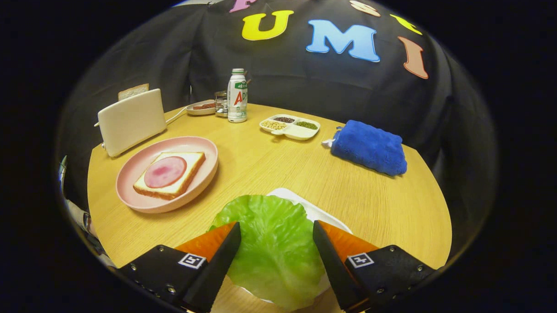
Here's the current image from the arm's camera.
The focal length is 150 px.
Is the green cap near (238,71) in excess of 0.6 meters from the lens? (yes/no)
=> No.
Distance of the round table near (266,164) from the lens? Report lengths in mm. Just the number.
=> 300
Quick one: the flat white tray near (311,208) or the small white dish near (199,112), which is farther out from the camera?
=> small white dish
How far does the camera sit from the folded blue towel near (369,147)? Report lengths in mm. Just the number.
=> 288
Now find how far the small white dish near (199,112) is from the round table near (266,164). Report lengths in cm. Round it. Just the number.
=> 45
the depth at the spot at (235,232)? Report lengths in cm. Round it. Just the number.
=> 11
